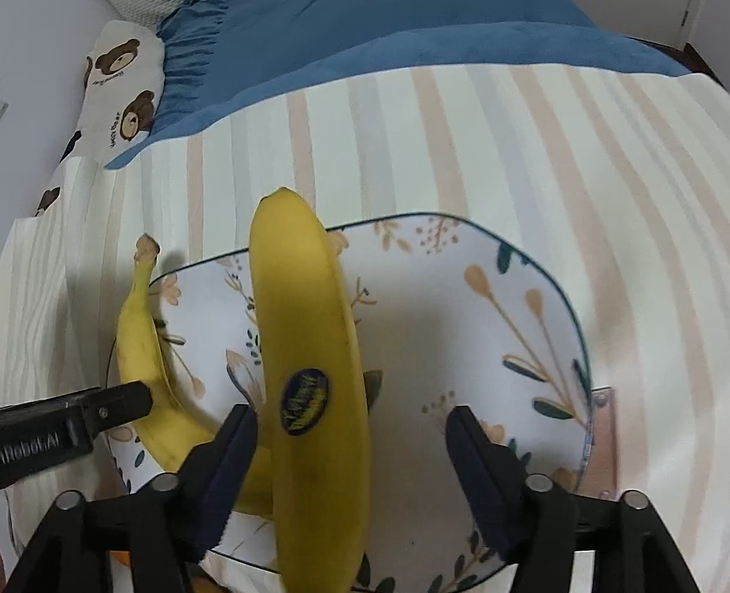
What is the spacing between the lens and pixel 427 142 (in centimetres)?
17.2

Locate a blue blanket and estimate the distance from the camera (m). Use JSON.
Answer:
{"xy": [353, 30], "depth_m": 0.693}

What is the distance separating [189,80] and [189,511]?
1088 mm

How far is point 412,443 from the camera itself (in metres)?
0.14

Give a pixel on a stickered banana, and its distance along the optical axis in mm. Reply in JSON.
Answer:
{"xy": [313, 389], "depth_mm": 115}

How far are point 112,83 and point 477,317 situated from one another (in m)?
1.20

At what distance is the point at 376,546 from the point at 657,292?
16.0 centimetres

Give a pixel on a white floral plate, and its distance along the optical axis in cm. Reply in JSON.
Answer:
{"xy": [469, 343], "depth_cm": 13.8}

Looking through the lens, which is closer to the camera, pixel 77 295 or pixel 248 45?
pixel 77 295

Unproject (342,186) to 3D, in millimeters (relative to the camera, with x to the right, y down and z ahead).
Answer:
(-11, -58, 182)

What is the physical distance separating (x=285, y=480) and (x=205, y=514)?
49 mm

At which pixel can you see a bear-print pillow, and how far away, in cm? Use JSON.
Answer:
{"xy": [121, 76], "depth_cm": 74.2}

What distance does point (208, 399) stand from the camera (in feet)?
0.60

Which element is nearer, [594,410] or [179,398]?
[594,410]

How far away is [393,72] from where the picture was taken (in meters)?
0.19

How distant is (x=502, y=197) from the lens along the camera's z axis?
0.15 m

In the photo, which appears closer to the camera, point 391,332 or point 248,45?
point 391,332

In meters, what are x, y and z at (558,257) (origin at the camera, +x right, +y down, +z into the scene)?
(0.083, -0.018, 0.138)

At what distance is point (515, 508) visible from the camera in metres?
0.07

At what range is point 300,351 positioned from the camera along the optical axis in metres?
0.12

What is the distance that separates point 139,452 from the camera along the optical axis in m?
0.18
